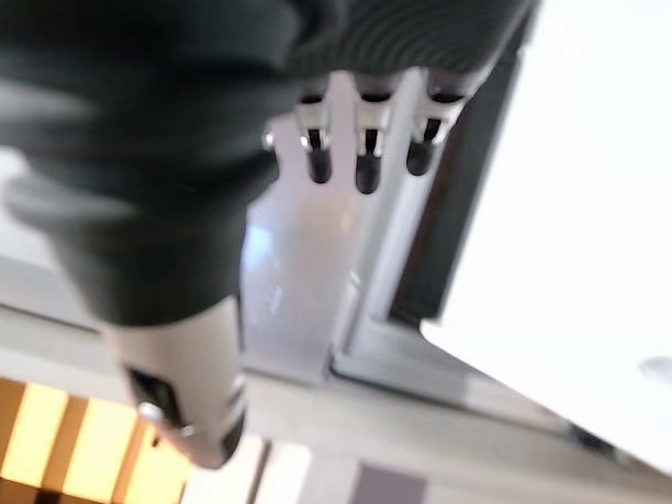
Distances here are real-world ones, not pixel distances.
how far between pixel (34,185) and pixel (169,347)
about 36 mm
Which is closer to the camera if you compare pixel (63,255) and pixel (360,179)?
pixel (63,255)
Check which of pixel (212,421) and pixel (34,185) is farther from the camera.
pixel (212,421)
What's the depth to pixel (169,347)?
about 68 mm
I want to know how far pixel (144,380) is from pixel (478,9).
about 100 mm
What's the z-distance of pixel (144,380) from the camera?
about 72 mm
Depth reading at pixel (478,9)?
about 69 mm
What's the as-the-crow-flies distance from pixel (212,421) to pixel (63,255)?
about 51 mm
